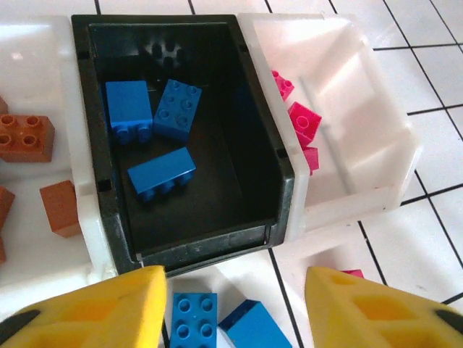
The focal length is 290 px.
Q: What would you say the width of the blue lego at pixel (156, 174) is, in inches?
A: around 1.0 inches
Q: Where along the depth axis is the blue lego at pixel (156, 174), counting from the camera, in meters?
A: around 0.212 meters
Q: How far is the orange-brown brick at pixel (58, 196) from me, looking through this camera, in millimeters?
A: around 191 millimeters
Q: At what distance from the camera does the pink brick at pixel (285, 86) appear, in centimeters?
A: around 28.3 centimeters
